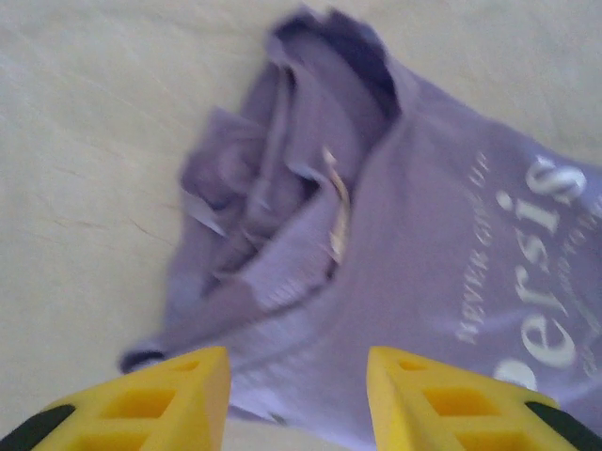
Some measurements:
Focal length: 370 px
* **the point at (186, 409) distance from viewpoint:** 0.06 m
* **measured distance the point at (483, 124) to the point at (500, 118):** 0.04 m
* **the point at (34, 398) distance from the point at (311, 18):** 0.24 m
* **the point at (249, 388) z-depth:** 0.15 m
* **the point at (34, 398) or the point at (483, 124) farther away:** the point at (483, 124)
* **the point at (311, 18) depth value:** 0.20 m
